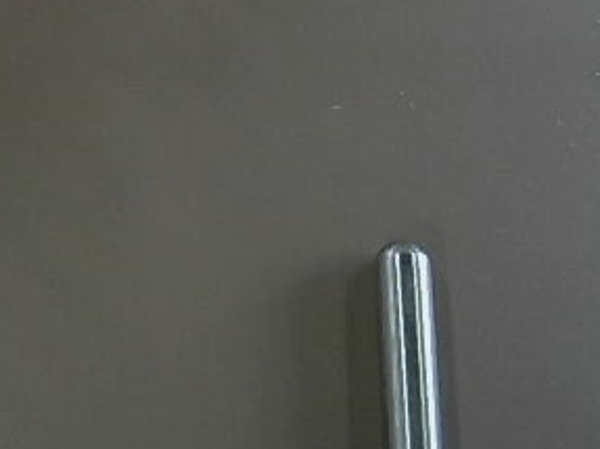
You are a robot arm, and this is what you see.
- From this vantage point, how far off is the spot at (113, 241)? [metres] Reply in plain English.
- The camera is separated from the spot at (113, 241) by 0.426 metres.
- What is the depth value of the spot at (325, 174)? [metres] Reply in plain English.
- The spot at (325, 174) appears at a camera distance of 0.447 metres.
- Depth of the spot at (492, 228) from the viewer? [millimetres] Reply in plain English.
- The distance from the camera to the spot at (492, 228) is 456 millimetres.
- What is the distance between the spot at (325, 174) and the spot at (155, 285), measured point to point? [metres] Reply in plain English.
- Taking depth into account, the spot at (325, 174) and the spot at (155, 285) are 0.092 metres apart.
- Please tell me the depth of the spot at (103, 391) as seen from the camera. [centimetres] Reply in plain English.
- The distance between the lens and the spot at (103, 391) is 41.4 centimetres.
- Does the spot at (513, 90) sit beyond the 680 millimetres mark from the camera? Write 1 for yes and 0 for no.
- 0
